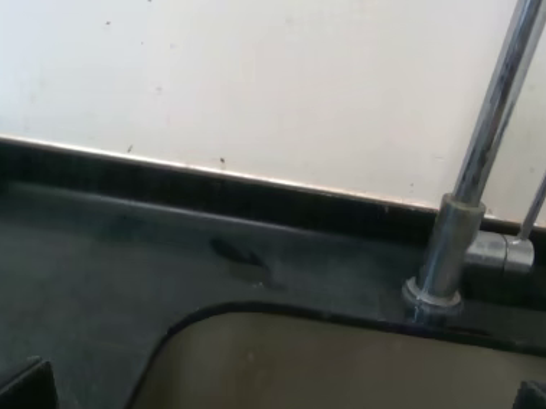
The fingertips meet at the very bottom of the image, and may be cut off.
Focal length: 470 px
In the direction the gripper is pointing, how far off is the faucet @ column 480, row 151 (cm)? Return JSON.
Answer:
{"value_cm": 29.1}
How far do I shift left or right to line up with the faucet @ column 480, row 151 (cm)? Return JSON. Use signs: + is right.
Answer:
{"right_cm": 15.1}
